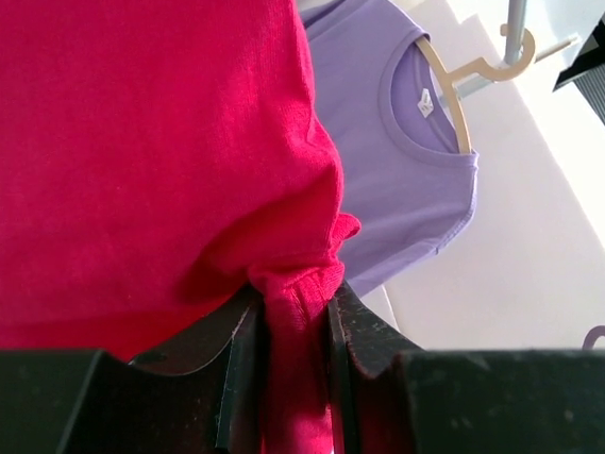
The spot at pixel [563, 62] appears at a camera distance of 59 in.
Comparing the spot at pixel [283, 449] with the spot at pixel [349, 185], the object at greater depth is the spot at pixel [349, 185].
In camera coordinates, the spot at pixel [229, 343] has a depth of 3 in.
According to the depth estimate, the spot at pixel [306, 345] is 4 in from the camera.
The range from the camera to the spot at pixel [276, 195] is 5 in.
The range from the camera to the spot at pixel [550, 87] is 67 in.
